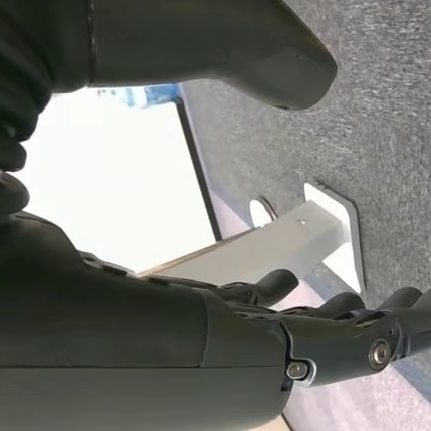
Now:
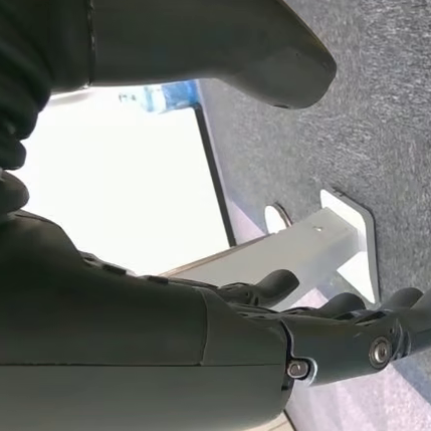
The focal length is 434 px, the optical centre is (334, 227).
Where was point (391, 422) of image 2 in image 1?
[379, 408]
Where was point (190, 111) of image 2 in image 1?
[171, 105]
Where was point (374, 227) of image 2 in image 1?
[357, 219]
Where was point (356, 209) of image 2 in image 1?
[339, 201]
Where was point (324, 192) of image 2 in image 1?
[307, 185]
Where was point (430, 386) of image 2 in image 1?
[416, 371]
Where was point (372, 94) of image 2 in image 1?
[352, 89]
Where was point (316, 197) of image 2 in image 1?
[301, 190]
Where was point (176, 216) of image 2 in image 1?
[160, 212]
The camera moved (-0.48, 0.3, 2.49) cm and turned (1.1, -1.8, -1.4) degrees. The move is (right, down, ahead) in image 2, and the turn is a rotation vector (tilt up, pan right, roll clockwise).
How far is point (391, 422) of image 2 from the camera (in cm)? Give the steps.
In image 1: (379, 408)
Lens distortion: small
Without the rotation = (379, 408) rotated by (-1.1, 1.8, 1.4) degrees = (389, 420)
Parallax in x = 389 − 391 = -2 px, too small to triangulate
Depth ≈ 183.7 cm
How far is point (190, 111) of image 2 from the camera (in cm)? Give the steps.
In image 1: (171, 105)
Lens distortion: small
Without the rotation = (171, 105) rotated by (-1.1, 1.8, 1.4) degrees = (190, 112)
Parallax in y = 112 − 111 = 1 px, too small to triangulate
Depth ≈ 341.1 cm
